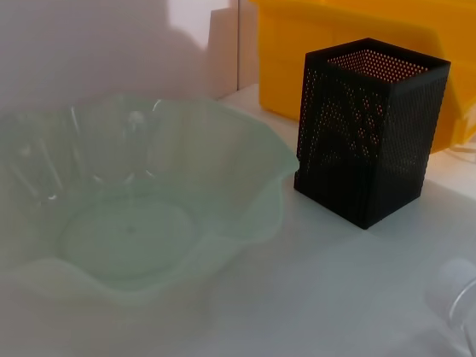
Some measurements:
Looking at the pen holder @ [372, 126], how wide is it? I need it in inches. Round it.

4in

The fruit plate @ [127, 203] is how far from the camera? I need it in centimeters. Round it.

38cm

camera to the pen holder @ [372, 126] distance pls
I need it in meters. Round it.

0.33m

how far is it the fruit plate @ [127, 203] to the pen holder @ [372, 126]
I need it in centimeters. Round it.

18cm

